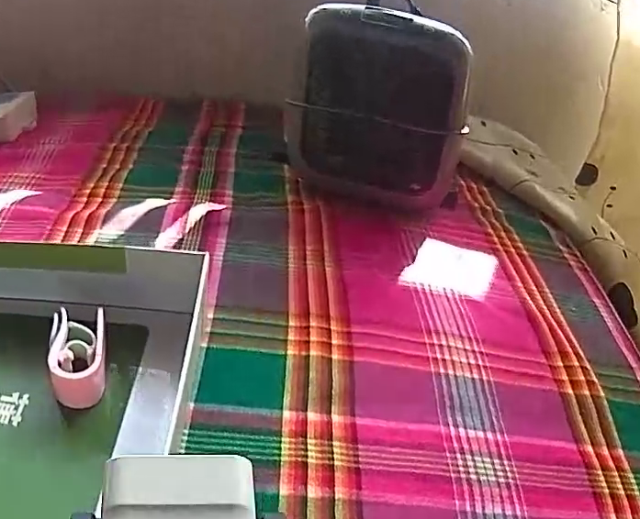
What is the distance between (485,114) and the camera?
0.55 metres

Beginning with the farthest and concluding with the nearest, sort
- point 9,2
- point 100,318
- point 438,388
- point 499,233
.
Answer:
point 9,2
point 499,233
point 438,388
point 100,318

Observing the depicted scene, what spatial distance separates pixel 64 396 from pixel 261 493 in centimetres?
8.6

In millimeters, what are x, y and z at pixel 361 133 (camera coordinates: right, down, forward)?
(30, -84, 371)

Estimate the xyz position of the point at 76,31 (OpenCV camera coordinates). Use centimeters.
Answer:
(-22.7, -24.6, 51.1)

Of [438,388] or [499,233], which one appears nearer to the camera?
[438,388]

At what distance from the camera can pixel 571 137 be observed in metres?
0.53

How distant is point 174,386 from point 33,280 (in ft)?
0.30

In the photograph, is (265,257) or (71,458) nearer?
(71,458)

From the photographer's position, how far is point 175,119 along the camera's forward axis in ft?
1.63

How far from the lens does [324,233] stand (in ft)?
1.16

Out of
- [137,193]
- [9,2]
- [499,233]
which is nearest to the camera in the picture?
[137,193]

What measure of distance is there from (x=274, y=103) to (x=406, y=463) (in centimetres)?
42.3

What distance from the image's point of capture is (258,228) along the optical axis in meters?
0.35

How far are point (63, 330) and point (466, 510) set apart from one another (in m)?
0.18

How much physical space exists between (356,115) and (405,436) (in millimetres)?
217

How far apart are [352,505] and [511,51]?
482mm

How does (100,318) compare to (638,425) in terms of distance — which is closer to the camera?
(100,318)

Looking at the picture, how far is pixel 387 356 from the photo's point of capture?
26.6 centimetres

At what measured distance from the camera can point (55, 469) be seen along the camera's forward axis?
0.584 ft

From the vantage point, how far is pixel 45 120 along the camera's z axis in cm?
47.8

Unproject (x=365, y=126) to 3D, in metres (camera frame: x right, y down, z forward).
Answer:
(0.033, -0.088, 0.369)

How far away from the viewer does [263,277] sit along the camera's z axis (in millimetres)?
303
